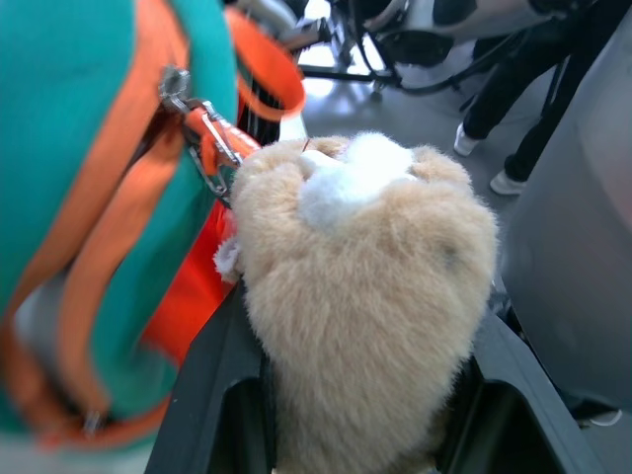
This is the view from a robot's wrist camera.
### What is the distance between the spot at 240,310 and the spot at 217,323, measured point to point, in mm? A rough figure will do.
5

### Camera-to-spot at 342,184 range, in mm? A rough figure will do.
65

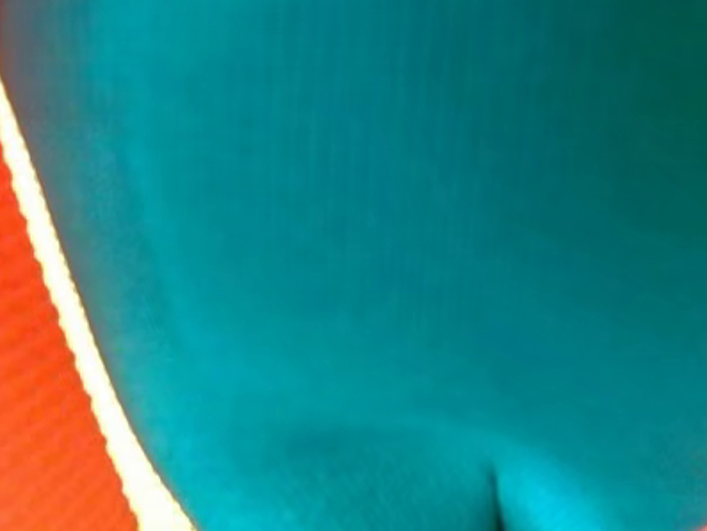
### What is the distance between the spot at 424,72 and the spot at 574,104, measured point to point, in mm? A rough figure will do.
14

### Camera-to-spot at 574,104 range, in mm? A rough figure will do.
63

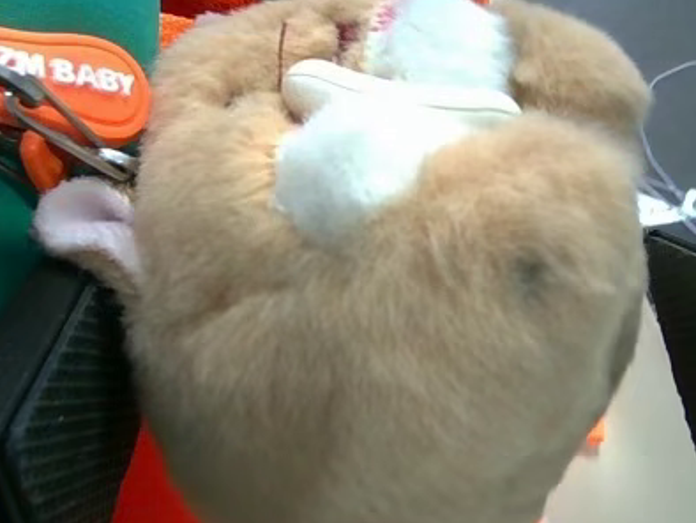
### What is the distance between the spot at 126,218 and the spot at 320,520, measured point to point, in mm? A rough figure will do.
37

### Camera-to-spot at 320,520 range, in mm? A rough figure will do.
71

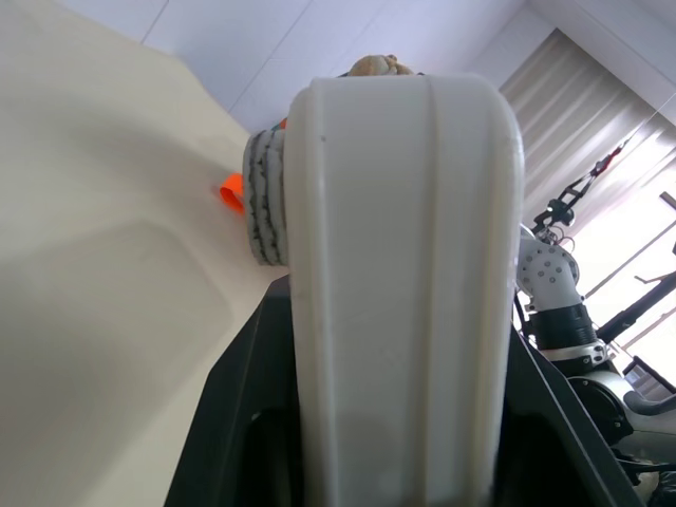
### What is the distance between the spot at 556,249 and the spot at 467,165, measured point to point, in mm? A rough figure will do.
396

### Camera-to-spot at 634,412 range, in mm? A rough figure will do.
339

